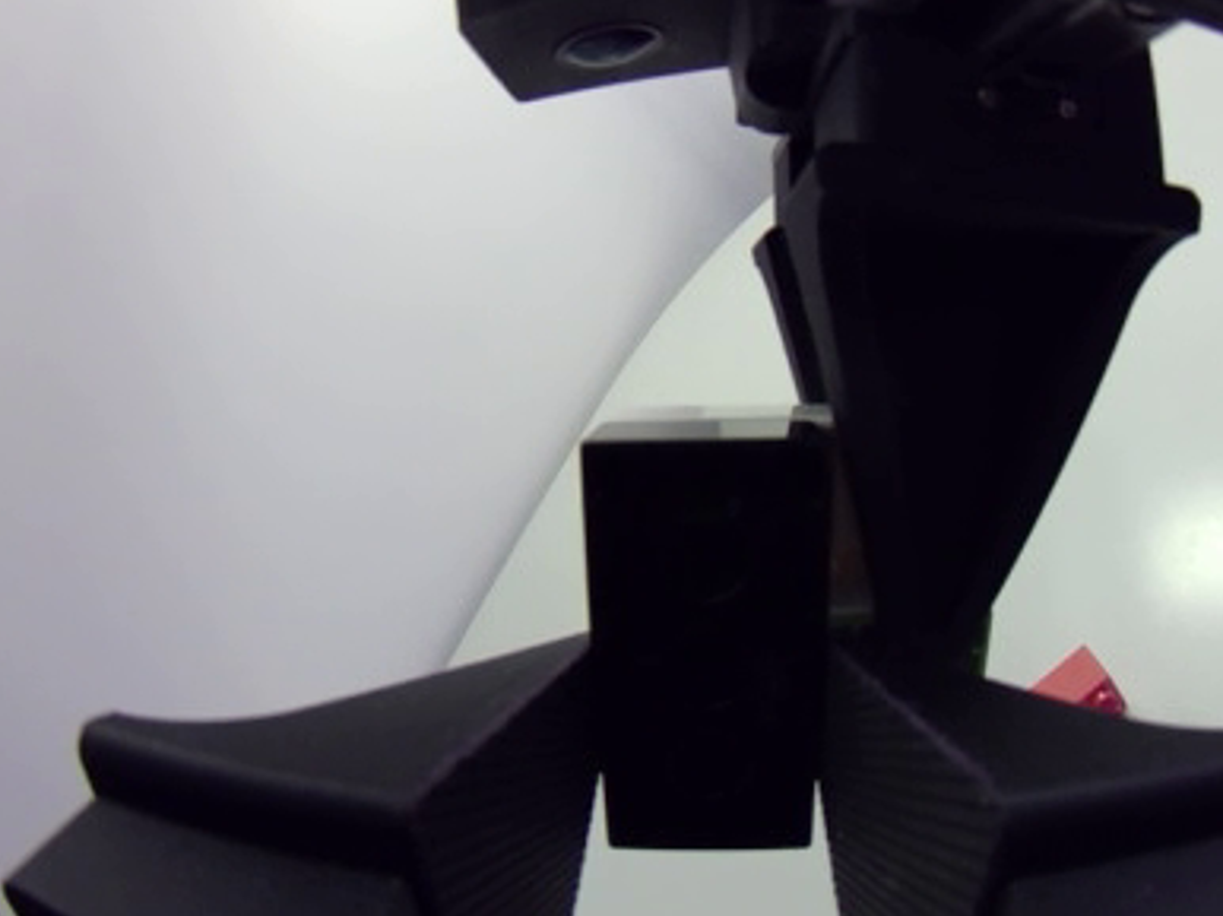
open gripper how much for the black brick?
I'd put it at 1.2 inches.
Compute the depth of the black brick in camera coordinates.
I'd say 3.5 inches.
